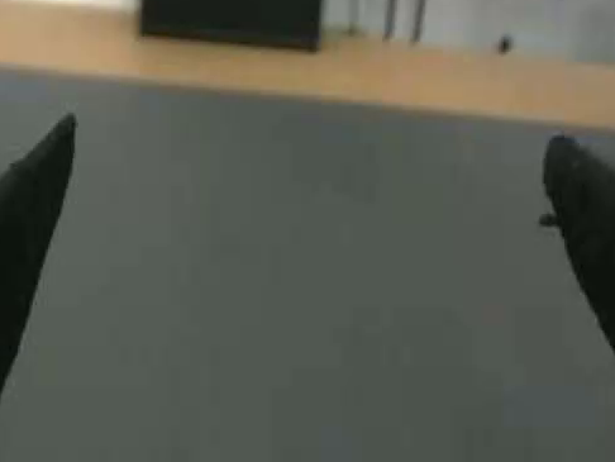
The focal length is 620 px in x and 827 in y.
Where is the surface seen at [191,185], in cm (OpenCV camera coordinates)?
(-7.0, -2.1, 36.9)

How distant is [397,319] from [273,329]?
60 mm

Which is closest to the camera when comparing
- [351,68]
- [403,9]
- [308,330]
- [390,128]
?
[308,330]

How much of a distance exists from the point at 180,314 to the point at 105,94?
25.2 cm

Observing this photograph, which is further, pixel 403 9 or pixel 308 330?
pixel 403 9

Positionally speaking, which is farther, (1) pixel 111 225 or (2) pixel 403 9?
(2) pixel 403 9

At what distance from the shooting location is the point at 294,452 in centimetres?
22.2

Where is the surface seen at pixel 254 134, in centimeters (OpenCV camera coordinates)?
(-3.8, -5.3, 44.8)

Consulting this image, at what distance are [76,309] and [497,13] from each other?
327.1 centimetres

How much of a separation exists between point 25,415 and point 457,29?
3.211m

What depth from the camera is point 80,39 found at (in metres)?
0.598

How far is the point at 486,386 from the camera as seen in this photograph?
26.6 cm

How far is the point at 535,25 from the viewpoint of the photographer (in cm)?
327.6

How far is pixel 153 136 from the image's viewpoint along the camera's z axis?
421 mm

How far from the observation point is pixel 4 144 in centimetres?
37.4

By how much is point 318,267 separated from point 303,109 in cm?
21.3

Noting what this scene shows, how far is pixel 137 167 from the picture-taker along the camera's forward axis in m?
0.377

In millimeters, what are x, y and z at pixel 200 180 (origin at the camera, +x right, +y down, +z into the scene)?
(-66, -24, 377)

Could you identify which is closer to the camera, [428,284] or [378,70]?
[428,284]

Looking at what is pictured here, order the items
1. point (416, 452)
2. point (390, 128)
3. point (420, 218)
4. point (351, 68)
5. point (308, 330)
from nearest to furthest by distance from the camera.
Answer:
point (416, 452) → point (308, 330) → point (420, 218) → point (390, 128) → point (351, 68)

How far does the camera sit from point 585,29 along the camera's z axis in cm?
332.6

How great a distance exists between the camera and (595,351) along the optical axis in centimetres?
29.8

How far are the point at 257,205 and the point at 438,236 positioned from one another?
0.105 m
